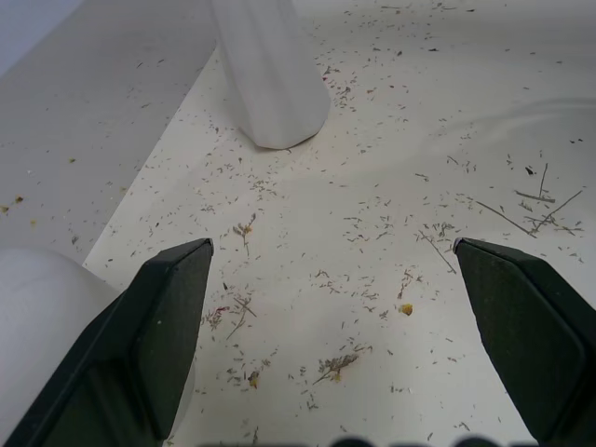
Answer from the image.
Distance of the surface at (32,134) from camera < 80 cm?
yes

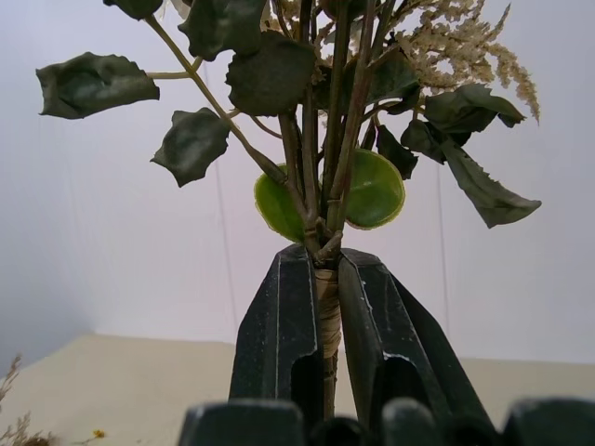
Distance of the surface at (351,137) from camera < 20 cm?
yes

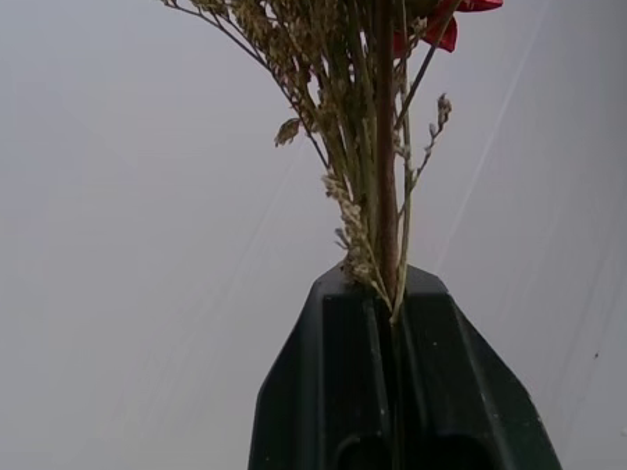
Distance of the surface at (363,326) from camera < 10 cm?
yes

